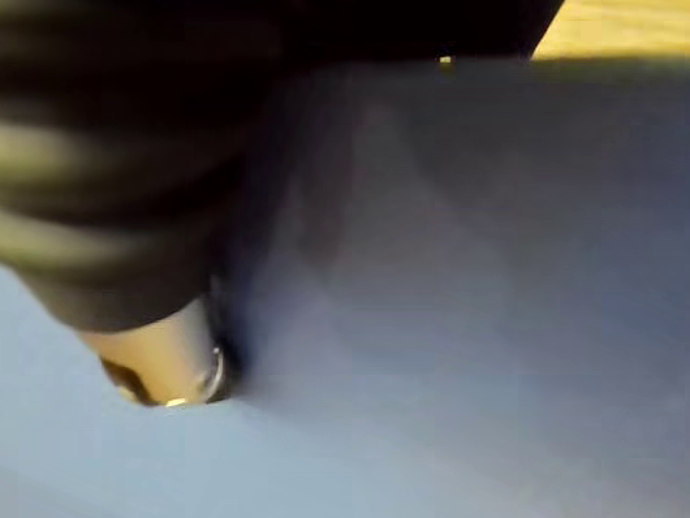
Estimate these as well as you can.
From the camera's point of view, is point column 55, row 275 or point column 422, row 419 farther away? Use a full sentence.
As for point column 422, row 419 and point column 55, row 275, the farther away is point column 422, row 419.
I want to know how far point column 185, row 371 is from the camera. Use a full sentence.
The z-distance from the camera to point column 185, row 371 is 8.6 centimeters.
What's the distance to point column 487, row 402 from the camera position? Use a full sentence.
Measured from the camera, point column 487, row 402 is 8.5 centimeters away.
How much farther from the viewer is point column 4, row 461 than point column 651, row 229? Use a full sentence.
Depth-wise, point column 4, row 461 exceeds point column 651, row 229 by 8.0 centimeters.
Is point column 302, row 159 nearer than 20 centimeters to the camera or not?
Yes.
